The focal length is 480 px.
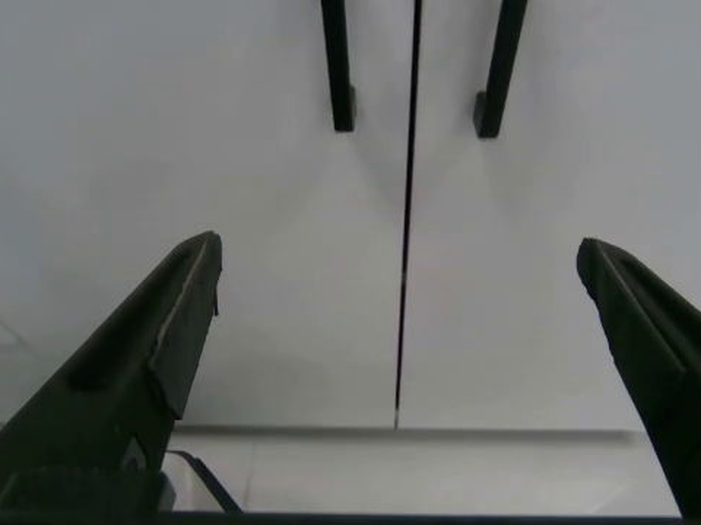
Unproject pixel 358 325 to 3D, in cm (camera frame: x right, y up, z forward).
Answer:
(0.8, -5.8, 43.4)

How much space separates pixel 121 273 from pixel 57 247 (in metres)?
0.05

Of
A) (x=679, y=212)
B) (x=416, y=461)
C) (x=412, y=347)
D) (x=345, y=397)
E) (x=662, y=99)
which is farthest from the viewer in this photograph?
(x=416, y=461)

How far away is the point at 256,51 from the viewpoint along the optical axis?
251 millimetres

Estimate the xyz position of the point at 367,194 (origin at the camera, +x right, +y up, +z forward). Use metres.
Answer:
(0.012, 0.045, 0.316)

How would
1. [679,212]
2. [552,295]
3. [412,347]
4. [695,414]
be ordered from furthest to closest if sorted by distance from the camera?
1. [412,347]
2. [552,295]
3. [679,212]
4. [695,414]

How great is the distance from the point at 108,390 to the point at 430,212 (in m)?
0.27

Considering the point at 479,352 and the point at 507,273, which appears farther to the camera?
the point at 479,352

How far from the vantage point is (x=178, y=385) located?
0.311ft

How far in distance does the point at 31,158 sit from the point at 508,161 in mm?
307

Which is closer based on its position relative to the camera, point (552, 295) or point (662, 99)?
point (662, 99)

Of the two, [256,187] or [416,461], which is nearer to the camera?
[256,187]

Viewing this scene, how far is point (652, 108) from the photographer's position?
0.26 metres

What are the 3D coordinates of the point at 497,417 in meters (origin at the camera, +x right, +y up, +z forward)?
(0.175, -0.184, 0.557)

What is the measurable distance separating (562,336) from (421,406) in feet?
0.63

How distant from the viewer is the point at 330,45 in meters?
0.23

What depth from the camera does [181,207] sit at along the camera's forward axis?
33.9 centimetres

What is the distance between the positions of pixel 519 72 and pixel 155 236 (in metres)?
0.28

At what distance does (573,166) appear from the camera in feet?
0.95

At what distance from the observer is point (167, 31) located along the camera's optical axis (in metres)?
0.25

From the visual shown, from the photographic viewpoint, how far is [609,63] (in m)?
0.24

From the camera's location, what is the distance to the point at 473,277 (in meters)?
0.37

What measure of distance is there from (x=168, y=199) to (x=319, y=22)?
16.5 centimetres
